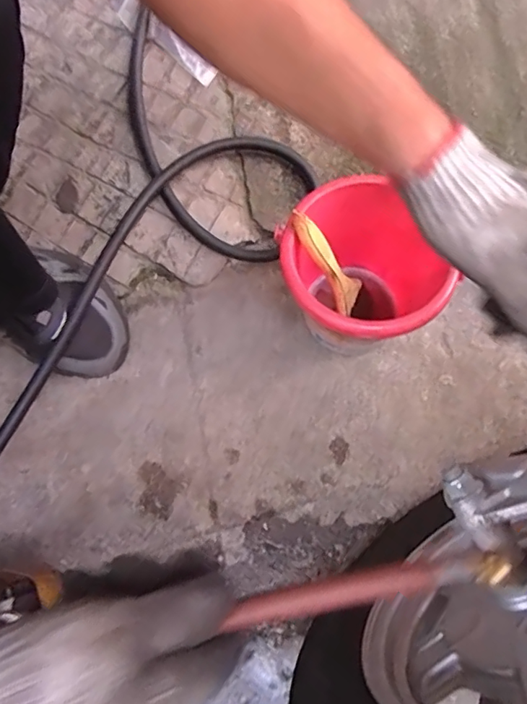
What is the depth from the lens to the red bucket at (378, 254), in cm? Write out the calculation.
Edge pixels: (307, 194), (412, 331)
Physical size across the view ≈ 16.5 cm
Size in the image = √((412 - 307)² + (331 - 194)²) = 173 px
Focal length ≈ 510 px
Depth = focal length × physical size / size in the image = 510 × 16.5 / 173 = 48.6 cm
